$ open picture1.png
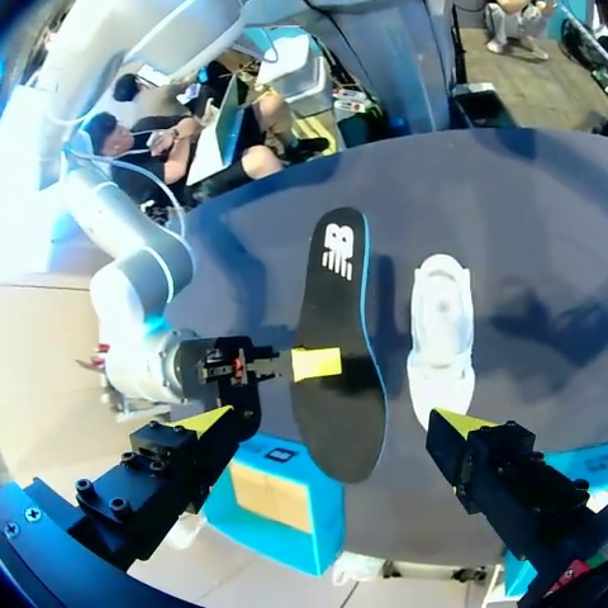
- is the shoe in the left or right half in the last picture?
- right
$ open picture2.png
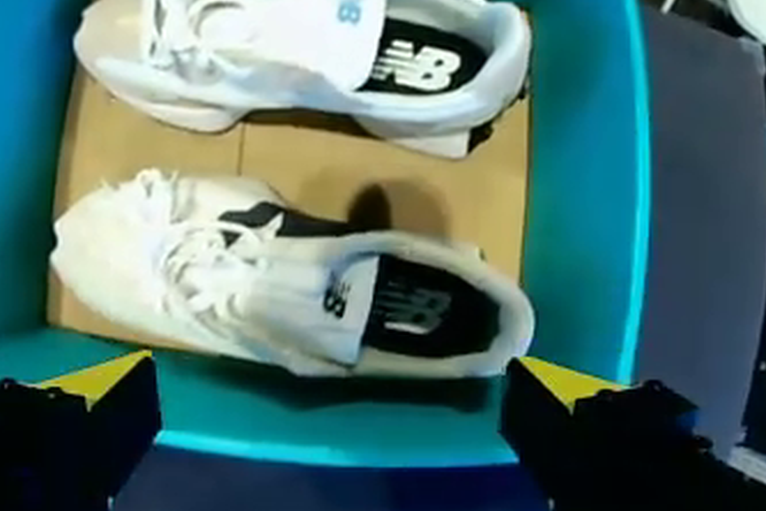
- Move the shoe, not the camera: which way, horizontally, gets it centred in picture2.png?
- right
